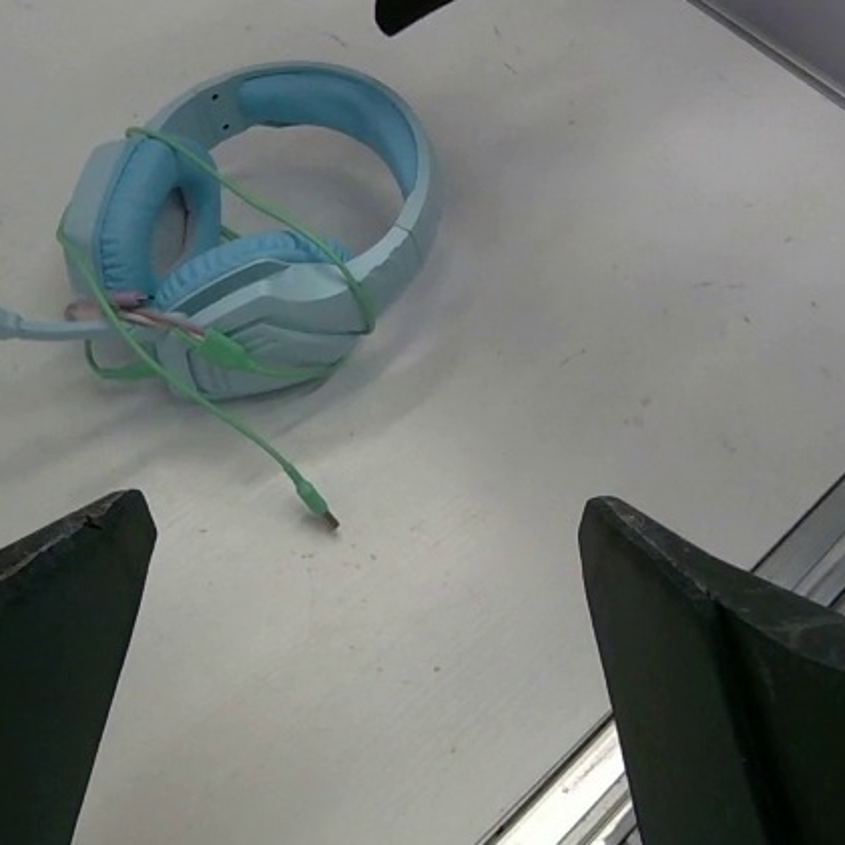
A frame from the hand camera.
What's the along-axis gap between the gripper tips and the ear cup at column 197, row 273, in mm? About 224 mm.
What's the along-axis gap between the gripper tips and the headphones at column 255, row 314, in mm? About 204 mm.
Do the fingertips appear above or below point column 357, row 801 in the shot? Above.
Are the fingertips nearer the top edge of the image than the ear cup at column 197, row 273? No.
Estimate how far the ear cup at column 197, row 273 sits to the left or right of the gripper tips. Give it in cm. 9 cm left.
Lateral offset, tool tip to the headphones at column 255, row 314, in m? 0.06 m left.
